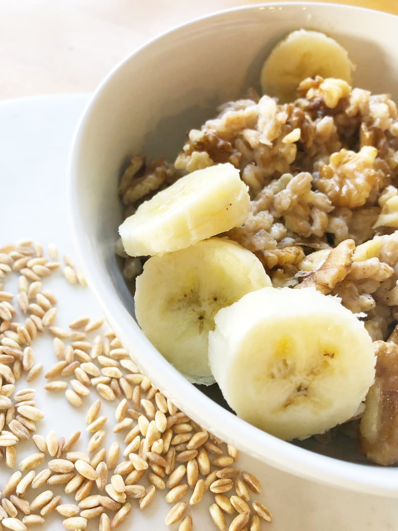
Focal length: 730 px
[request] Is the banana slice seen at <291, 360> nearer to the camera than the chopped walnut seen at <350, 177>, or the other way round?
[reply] The banana slice is closer to the camera.
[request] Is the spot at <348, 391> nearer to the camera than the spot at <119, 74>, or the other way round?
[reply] The spot at <348, 391> is closer to the camera.
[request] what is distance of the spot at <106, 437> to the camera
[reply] Roughly 177 mm from the viewpoint.
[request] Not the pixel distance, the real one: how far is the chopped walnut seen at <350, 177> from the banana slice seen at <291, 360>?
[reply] ~53 mm
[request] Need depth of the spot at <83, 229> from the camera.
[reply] I'd estimate 160 mm.
